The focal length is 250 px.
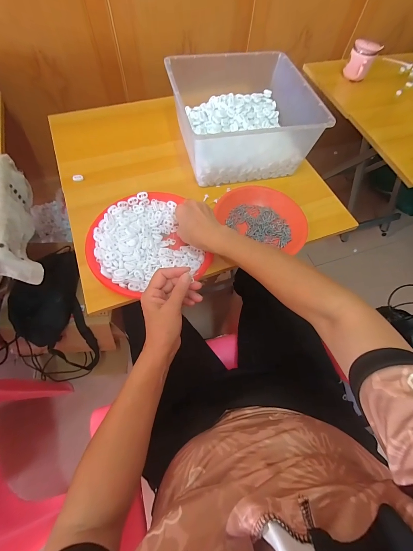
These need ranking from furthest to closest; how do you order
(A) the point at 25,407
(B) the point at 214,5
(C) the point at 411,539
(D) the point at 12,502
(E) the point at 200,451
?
(A) the point at 25,407 → (B) the point at 214,5 → (D) the point at 12,502 → (E) the point at 200,451 → (C) the point at 411,539

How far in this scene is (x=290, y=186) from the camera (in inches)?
25.34

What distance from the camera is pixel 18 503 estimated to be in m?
0.496

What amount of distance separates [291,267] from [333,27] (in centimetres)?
106.5

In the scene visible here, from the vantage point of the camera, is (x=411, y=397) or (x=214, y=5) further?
(x=214, y=5)

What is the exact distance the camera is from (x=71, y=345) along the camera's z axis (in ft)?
2.682

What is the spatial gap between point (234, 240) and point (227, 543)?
0.334 m

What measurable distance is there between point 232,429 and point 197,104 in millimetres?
723

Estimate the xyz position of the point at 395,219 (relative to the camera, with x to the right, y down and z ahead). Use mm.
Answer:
(845, -249, 1123)

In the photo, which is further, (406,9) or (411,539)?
(406,9)

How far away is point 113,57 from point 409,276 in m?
1.355

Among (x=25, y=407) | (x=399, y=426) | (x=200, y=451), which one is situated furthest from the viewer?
(x=25, y=407)

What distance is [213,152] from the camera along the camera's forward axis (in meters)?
0.617

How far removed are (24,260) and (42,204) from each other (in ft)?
2.287

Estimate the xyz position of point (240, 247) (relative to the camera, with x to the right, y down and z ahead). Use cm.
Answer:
(5.1, -4.2, 38.1)

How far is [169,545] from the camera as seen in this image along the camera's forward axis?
9.22 inches

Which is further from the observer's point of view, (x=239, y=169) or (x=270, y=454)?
(x=239, y=169)

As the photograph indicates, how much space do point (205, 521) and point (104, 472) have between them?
121 millimetres

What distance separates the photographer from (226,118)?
62.1cm

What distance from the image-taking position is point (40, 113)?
81.7 cm

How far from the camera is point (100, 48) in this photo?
731 millimetres

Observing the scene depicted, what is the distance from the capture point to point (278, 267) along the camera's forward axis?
1.132ft

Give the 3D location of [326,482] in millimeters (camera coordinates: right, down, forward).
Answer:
(118, 204, 247)
